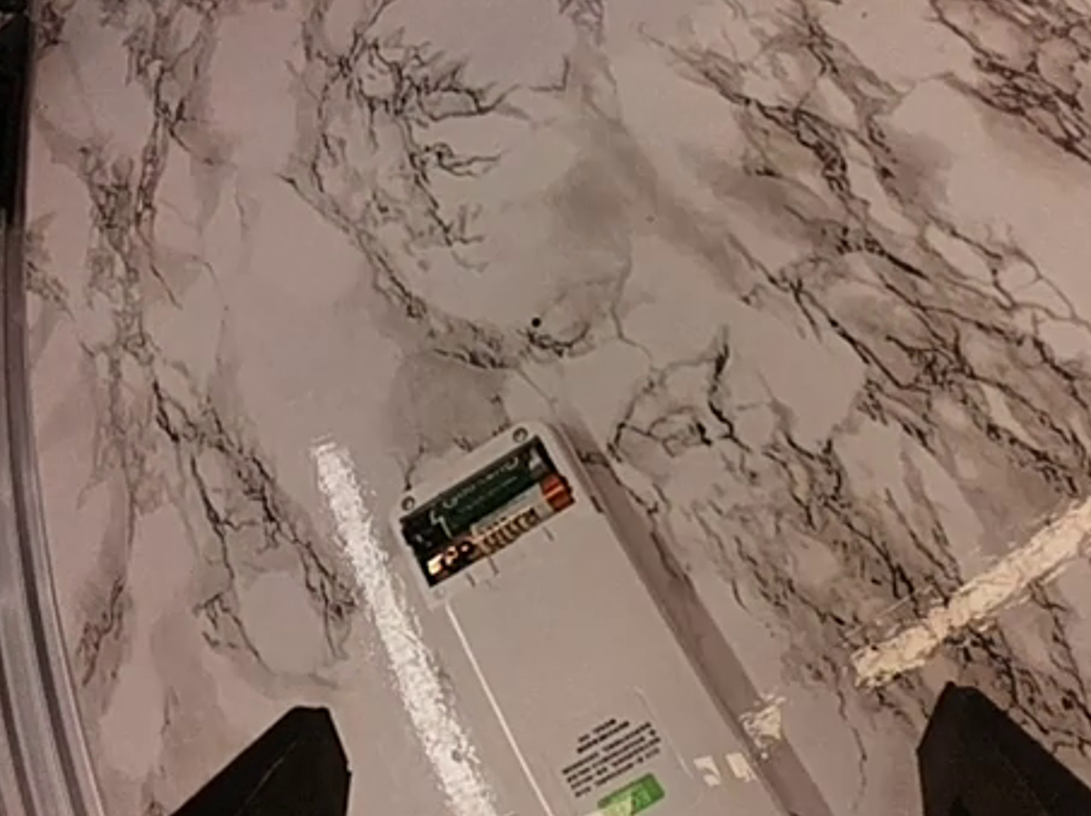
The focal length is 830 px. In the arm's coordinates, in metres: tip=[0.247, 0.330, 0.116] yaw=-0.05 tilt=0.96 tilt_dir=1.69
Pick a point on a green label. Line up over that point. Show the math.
Green label: pixel (639, 795)
Going straight down, the gripper lands at: (718, 739)
Gap right in the image ≈ -0.018 m
Gap up in the image ≈ -0.013 m
Image right, in the arm's axes = (cos(yaw), sin(yaw)) = (cos(-0.05), sin(-0.05)) = (0.999, -0.050)
Image up, in the arm's axes = (-sin(yaw), cos(yaw)) = (0.050, 0.999)
Move = gap right * image right + gap up * image up = -0.018 * (0.999, -0.050) + (-0.013) * (0.050, 0.999) = (-0.019, -0.012) m
Goal = tip + move = (0.247, 0.330) + (-0.019, -0.012) = (0.228, 0.318) m
Length of the move = sqrt((-0.019)^2 + (-0.012)^2) = 0.022 m
Lined up before the move (within 0.02 m)? 0.022 >= 0.02, so no
